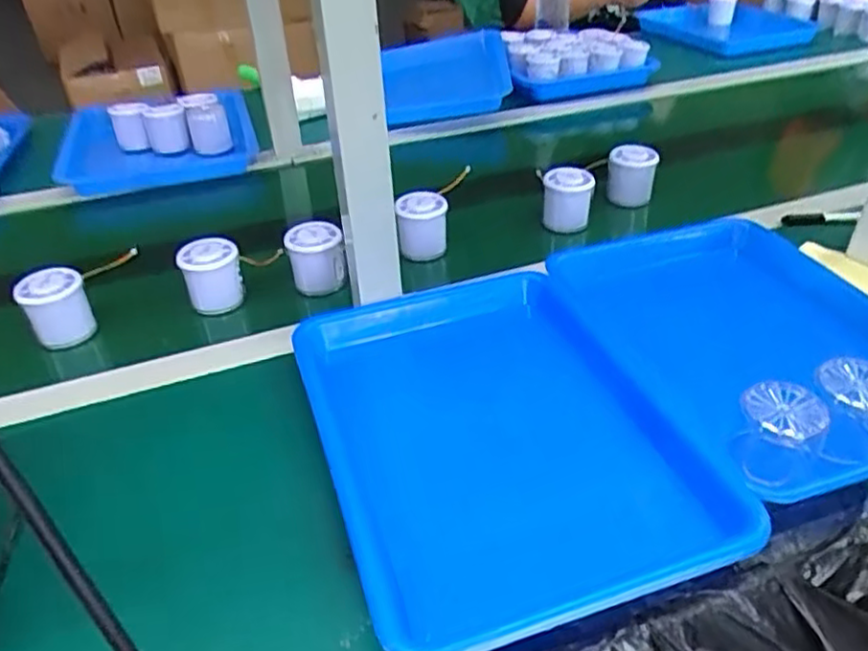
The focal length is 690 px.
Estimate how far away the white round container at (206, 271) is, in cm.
68.3
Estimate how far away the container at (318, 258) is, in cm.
69.7
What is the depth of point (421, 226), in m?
0.719
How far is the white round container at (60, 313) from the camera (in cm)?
65.3
